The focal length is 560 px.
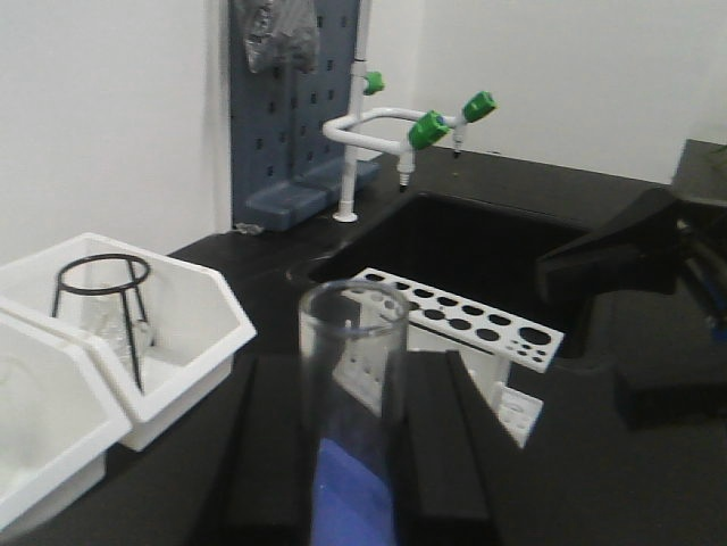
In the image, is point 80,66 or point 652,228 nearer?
point 652,228

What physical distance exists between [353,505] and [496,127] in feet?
4.975

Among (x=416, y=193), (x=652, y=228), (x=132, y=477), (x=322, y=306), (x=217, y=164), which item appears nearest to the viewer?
(x=132, y=477)

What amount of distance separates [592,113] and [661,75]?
0.538ft

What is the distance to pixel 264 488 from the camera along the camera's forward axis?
0.079 m

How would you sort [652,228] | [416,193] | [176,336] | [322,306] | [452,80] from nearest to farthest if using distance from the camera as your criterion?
1. [322,306]
2. [652,228]
3. [176,336]
4. [416,193]
5. [452,80]

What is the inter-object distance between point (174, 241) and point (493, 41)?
1005 millimetres

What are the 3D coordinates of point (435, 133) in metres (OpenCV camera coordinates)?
(0.116, -0.158, 0.771)

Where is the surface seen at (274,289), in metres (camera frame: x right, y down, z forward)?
(-0.108, 0.058, 0.779)

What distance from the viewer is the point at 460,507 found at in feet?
0.239

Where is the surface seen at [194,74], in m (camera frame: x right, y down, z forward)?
(-0.228, -0.252, 0.816)

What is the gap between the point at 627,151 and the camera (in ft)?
4.522

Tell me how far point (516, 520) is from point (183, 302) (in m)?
0.557

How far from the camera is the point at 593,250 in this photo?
1.022ft

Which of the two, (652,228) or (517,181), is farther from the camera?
(517,181)

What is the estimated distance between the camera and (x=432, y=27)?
1501 mm

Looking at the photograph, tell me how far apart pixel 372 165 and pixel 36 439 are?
34.60 inches

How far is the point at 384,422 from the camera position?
96 mm

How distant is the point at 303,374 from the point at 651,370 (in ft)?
0.575

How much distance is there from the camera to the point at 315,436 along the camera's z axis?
0.322 ft

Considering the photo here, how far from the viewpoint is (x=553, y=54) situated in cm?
138.6

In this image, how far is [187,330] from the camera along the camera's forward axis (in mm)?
597

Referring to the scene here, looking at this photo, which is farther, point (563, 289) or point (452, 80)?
point (452, 80)
